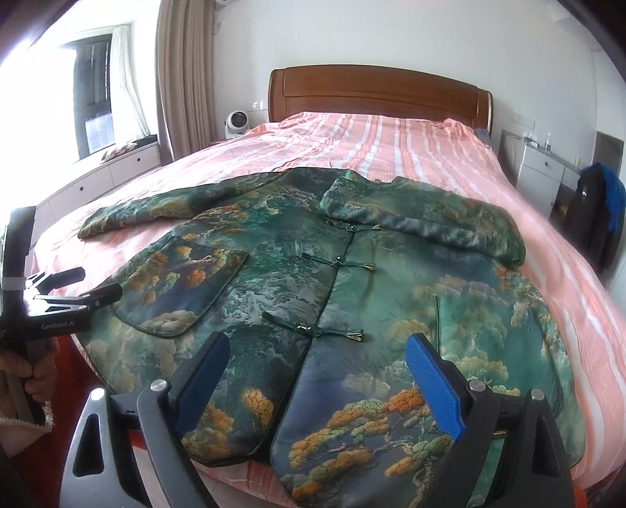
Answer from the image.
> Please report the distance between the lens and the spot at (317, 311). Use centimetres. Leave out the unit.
21.4
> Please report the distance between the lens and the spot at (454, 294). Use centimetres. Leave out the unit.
21.8
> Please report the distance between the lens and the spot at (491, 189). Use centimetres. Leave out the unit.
66.4
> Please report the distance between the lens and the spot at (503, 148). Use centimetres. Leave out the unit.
143.4
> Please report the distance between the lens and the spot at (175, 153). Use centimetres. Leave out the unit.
178.9
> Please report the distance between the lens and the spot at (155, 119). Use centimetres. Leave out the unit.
158.0
